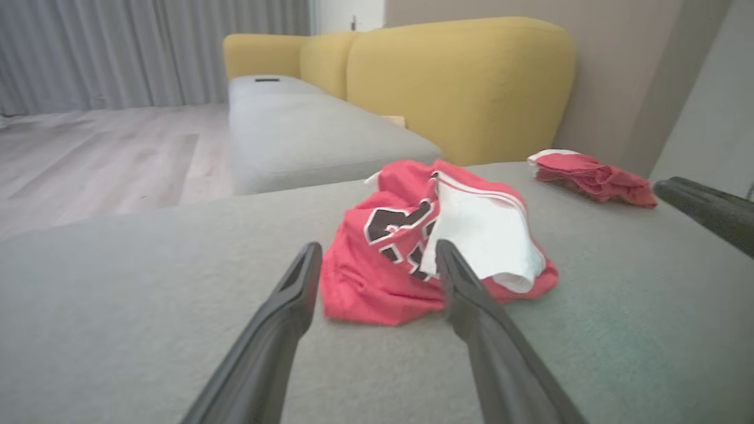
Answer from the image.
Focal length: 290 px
[request] Width across the garment seen at (601,180), please. Answer in meters.
[reply] ~0.050 m
[request] Let me know the length of the garment seen at (601,180). Answer in meters.
[reply] ~0.210 m
